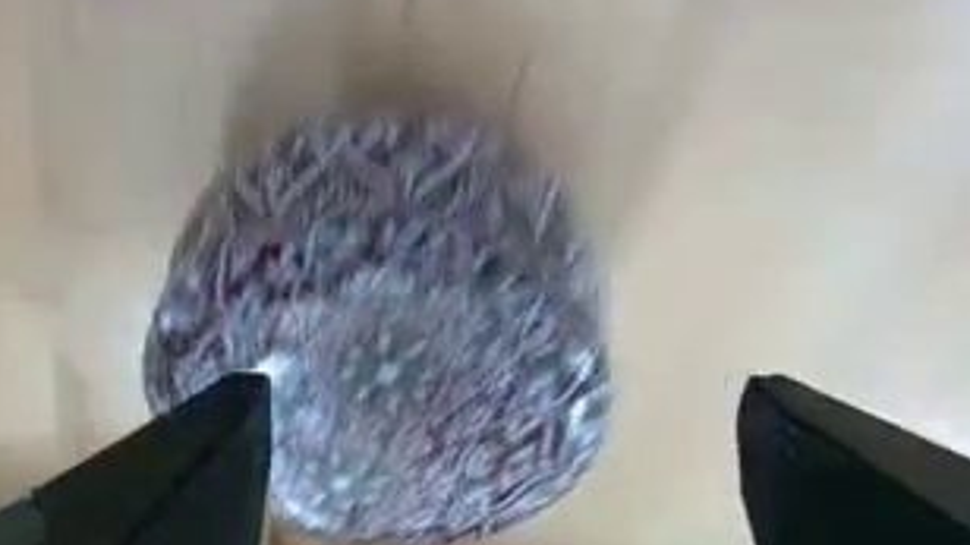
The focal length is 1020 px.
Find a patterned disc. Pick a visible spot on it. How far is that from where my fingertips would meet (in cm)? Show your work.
Where the fingertips would meet: pixel (475, 419), depth ≈ 11.0 cm
Patterned disc: pixel (382, 266), depth ≈ 13.1 cm
Ahead = object depth - fingertip depth = 13.1 - 11.0 = 2.1 cm
Right of the fingertips ≈ -1.0 cm
Down from the fingertips ≈ -1.6 cm
Total distance = √(ahead² + right² + down²) = √(2.1² + (-1.0)² + (-1.6)²) = 2.8 cm
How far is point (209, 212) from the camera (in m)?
0.143
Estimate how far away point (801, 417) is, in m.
0.089
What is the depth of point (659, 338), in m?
0.180
